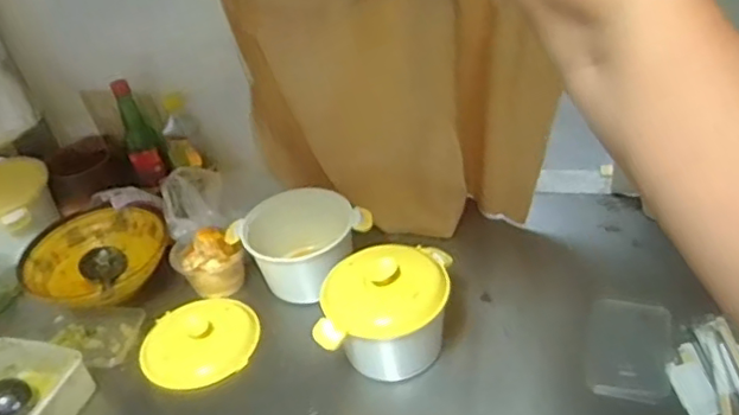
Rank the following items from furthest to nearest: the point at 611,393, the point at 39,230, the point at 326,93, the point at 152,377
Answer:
the point at 39,230 > the point at 326,93 > the point at 152,377 > the point at 611,393

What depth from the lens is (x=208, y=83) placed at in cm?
139.2

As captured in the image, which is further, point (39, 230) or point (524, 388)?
point (39, 230)

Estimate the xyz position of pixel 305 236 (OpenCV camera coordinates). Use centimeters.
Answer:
(-10.9, 5.2, 122.6)

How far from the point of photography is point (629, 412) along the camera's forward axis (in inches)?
36.59

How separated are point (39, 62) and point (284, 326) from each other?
2.408ft

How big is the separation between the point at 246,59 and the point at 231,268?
0.35 metres

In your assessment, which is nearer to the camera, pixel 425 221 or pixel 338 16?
pixel 338 16

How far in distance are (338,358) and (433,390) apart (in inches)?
6.28

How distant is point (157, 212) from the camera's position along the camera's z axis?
1316 mm

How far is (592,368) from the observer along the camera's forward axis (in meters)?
0.97

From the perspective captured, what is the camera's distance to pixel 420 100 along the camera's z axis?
116.2cm

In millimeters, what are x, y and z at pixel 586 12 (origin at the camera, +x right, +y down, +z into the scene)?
(91, -82, 284)

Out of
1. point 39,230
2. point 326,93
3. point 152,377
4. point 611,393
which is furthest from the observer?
point 39,230

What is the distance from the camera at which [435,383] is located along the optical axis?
3.389 feet

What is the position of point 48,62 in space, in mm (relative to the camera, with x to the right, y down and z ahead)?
(-611, -277, 1412)

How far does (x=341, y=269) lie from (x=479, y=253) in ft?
1.35

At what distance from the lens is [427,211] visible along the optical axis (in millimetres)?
1255

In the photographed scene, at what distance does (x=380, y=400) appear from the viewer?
1.01 metres

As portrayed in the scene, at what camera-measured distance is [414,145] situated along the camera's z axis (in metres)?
1.21

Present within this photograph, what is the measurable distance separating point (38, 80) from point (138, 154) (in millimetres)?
240

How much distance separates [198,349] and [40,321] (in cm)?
34.5
